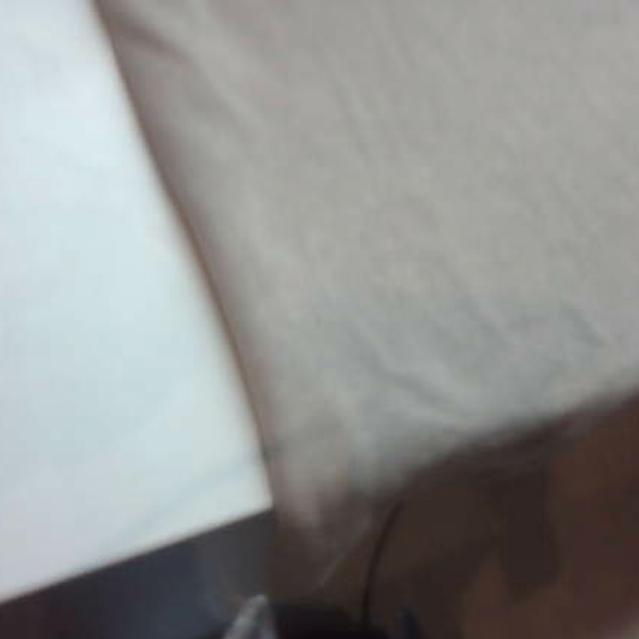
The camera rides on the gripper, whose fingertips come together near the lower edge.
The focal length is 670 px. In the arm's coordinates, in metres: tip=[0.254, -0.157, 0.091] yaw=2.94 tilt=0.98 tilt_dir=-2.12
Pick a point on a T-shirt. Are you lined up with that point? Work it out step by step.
T-shirt: pixel (503, 223)
Where the gripper would land if it went straight down: (217, 628)
Offset right in the image ≈ 0.077 m
Offset up in the image ≈ 0.126 m
Image right, in the arm's axes = (cos(yaw), sin(yaw)) = (cos(2.94), sin(2.94)) = (-0.980, 0.200)
Image up, in the arm's axes = (-sin(yaw), cos(yaw)) = (-0.200, -0.980)
Move = offset right * image right + offset up * image up = 0.077 * (-0.980, 0.200) + 0.126 * (-0.200, -0.980) = (-0.101, -0.108) m
Target = tip + move = (0.254, -0.157) + (-0.101, -0.108) = (0.153, -0.265) m
Length of the move = sqrt((-0.101)^2 + (-0.108)^2) = 0.148 m
Lined up (within 0.02 m)? 0.148 >= 0.02, so no
